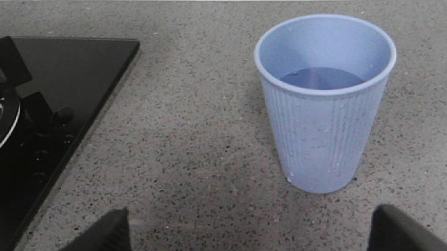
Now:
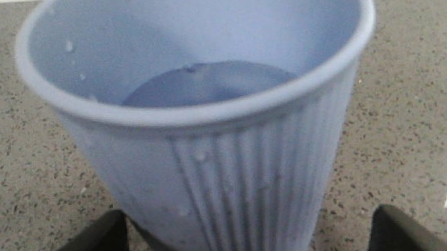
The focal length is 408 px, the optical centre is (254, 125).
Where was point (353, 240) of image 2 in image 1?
[387, 157]
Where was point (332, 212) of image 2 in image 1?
[377, 143]
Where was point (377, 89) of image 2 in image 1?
[416, 80]
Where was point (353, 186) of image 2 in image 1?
[391, 132]
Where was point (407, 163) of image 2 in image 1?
[425, 123]
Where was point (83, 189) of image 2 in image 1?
[239, 119]
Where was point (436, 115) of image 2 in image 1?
out of view
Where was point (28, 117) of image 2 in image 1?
[201, 78]
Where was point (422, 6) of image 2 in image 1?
out of view
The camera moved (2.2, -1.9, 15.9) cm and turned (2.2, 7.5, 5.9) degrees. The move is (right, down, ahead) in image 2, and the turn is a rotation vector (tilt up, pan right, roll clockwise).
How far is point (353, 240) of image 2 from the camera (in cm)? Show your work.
Same point in image 1: (387, 157)
Lens distortion: small
Corrected for the turn = (387, 157) rotated by (-2.2, -7.5, -5.9) degrees = (334, 161)
Disparity in y = 161 - 240 = -79 px
Pixels from centre = 161 - 125 = 36 px
Depth = (focal length * move down - pixels from centre * move ahead) / disparity = (408 * (-1.9) - 36 * 15.9) / (-79) = (-775.2 - 572.4) / (-79) = -1347.6 / (-79) = 17.1 cm
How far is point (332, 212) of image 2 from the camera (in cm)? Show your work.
Same point in image 1: (377, 143)
Lens distortion: small
Corrected for the turn = (377, 143) rotated by (-2.2, -7.5, -5.9) degrees = (323, 148)
Disparity in y = 148 - 212 = -64 px
Pixels from centre = 148 - 125 = 23 px
Depth = (focal length * move down - pixels from centre * move ahead) / disparity = (408 * (-1.9) - 23 * 15.9) / (-64) = (-775.2 - 365.7) / (-64) = -1140.9 / (-64) = 17.8 cm
